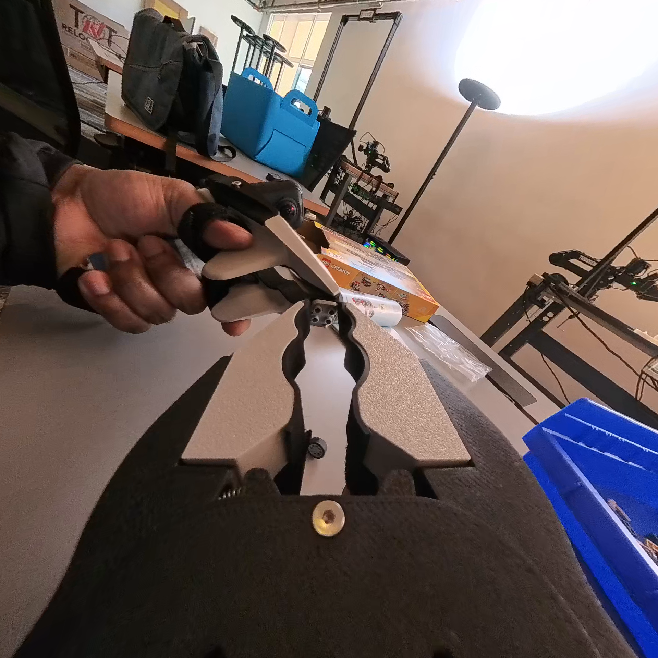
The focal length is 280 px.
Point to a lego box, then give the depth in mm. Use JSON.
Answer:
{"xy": [377, 281], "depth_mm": 493}

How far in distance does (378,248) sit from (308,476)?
2712 millimetres

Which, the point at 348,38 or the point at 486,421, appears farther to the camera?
the point at 348,38

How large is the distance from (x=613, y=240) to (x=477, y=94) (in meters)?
1.608

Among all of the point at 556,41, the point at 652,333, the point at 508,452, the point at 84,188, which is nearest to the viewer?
the point at 508,452

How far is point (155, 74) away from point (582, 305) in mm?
1834

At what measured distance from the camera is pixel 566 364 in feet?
5.922

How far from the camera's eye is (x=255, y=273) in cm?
20.6

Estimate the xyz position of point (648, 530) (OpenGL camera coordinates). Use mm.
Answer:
(391, -246, -338)

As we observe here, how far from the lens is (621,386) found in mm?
1738

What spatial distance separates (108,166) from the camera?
105.5 centimetres

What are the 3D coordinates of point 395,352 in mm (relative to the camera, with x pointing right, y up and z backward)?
(24, -8, -99)

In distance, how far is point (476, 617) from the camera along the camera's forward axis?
40 mm

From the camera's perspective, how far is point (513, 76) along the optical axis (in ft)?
8.043

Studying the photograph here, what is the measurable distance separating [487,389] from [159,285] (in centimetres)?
47.5

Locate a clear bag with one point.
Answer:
(445, 352)

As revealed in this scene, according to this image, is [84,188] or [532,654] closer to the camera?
[532,654]

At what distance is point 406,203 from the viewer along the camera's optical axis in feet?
10.780

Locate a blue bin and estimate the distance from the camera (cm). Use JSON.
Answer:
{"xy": [605, 480], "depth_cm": 36.1}

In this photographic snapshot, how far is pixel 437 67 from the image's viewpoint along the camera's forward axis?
3.006m
